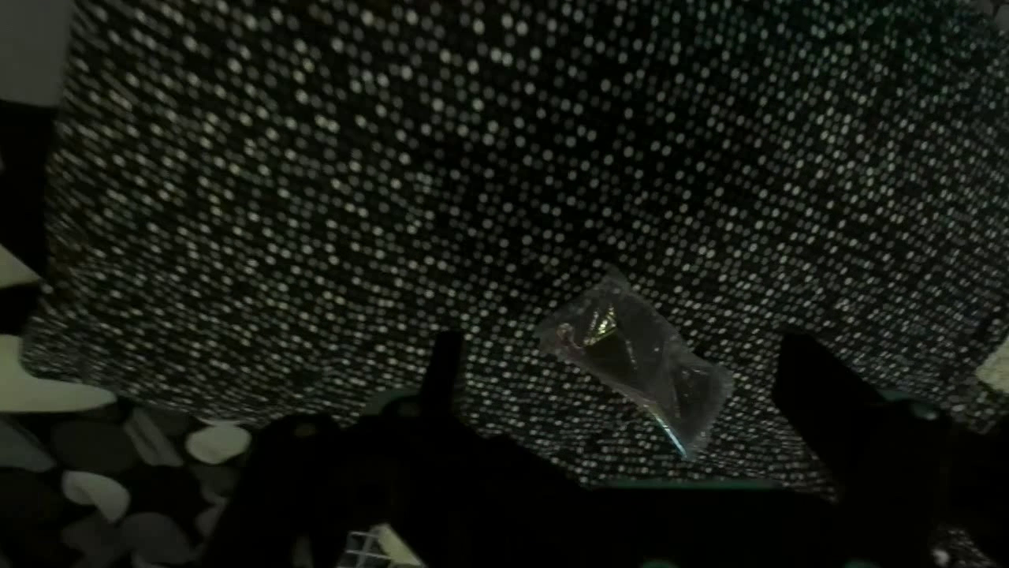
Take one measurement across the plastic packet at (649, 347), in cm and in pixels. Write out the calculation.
Real size ~ 5.2 cm
Opposite edges: (617, 391), (668, 322)
Size in the image = sqrt((668 - 617)**2 + (391 - 322)**2) = 86 px
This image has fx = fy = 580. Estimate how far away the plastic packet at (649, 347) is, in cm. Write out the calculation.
Distance from the camera = focal length * real size / size in the image = 580 * 5.2 / 86 = 35.1 cm
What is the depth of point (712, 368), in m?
0.355
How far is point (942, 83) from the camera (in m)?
0.319
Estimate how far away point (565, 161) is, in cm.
27.0
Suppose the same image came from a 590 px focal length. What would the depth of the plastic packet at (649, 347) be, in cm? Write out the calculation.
Distance from the camera = focal length * real size / size in the image = 590 * 5.2 / 86 = 35.7 cm
